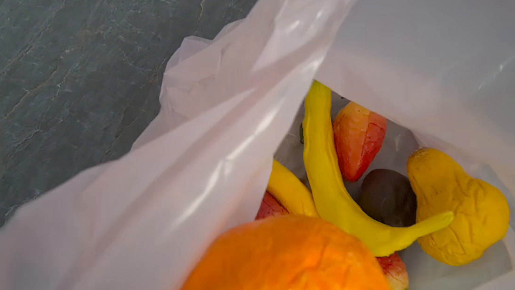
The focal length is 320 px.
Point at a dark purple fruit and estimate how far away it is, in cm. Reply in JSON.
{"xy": [388, 198], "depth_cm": 26.5}
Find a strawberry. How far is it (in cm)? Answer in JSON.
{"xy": [394, 271], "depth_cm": 24.8}
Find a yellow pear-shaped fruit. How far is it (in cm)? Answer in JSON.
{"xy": [457, 208], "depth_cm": 21.6}
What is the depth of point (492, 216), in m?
0.209
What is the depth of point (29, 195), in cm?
30.1
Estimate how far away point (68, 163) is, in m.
0.312
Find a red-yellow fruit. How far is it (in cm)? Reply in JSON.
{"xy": [358, 141], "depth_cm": 28.8}
